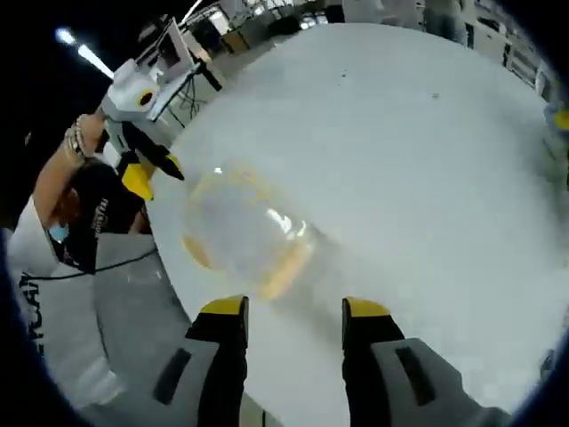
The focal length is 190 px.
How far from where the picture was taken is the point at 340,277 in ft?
0.681

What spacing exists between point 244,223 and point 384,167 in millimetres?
226

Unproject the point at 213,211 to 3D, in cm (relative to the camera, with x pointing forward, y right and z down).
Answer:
(33.2, -14.6, -1.0)

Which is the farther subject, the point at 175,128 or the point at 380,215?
the point at 175,128

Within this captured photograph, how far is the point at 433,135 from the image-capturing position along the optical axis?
0.697 ft

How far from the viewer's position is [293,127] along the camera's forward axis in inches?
12.80

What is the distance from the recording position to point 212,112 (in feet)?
1.689

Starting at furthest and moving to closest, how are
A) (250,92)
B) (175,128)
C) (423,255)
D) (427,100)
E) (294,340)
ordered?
(175,128)
(250,92)
(427,100)
(294,340)
(423,255)

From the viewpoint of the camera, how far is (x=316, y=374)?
0.559 feet

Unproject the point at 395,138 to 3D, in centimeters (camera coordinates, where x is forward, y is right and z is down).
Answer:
(23.8, 15.7, -11.9)

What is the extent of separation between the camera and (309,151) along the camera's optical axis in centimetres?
28.9

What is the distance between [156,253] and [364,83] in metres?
0.645

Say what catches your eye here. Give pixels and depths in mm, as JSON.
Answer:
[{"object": "container", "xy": [244, 231], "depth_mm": 285}]

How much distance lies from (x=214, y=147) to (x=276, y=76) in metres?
0.284

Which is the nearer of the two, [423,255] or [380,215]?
[423,255]

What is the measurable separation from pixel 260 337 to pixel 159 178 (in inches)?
23.28

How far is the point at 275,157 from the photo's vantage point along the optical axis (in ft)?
1.030

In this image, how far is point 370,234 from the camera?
211 millimetres
